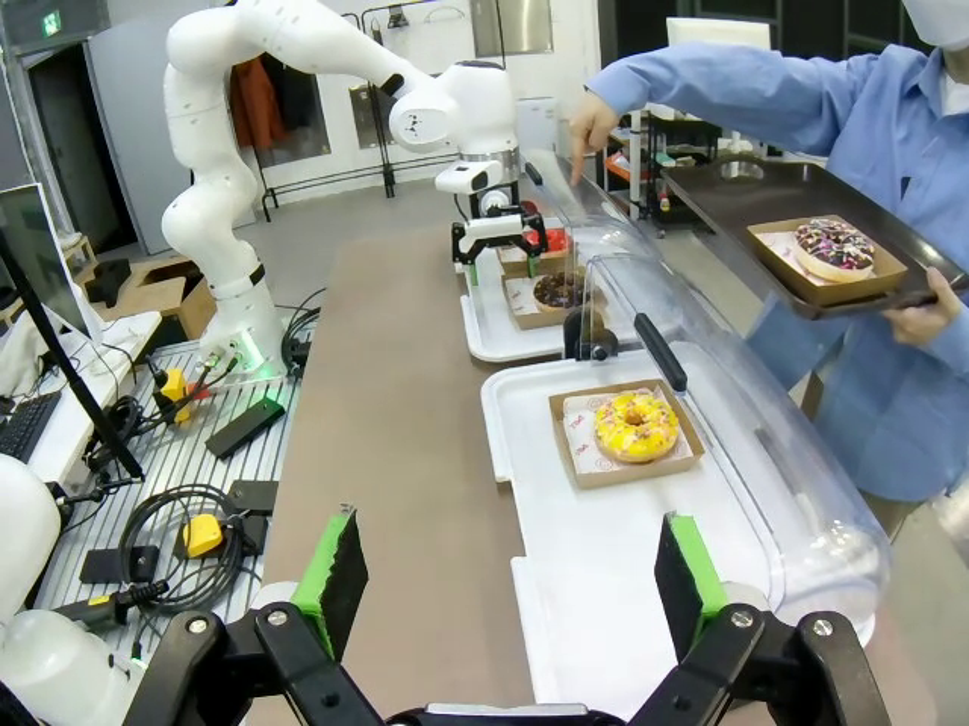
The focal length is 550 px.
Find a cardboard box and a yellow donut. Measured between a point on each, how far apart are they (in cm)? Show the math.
Cardboard box: at (616, 472), depth ≈ 55.0 cm
Yellow donut: at (638, 427), depth ≈ 57.7 cm
Difference across the image ≈ 5.3 cm
Depth difference = 57.7 − 55.0 = 2.7 cm
Total distance = √(difference across the image² + depth difference²) = √(5.3² + 2.7²) = 5.9 cm
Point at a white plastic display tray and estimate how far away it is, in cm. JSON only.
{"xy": [591, 608], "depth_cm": 44.8}
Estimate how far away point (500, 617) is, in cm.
46.0
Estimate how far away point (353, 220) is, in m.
3.511
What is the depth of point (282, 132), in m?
3.504
